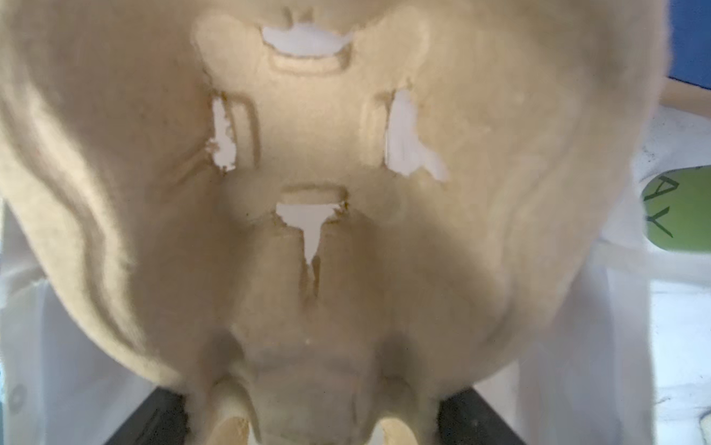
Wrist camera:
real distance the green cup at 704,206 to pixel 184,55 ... 0.346 meters
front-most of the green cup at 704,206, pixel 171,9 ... Pixel 171,9
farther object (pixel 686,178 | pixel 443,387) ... Pixel 686,178
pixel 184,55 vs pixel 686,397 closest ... Pixel 184,55
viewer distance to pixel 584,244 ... 0.070 meters
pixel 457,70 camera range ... 0.070 meters
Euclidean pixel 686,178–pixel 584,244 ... 0.320 meters
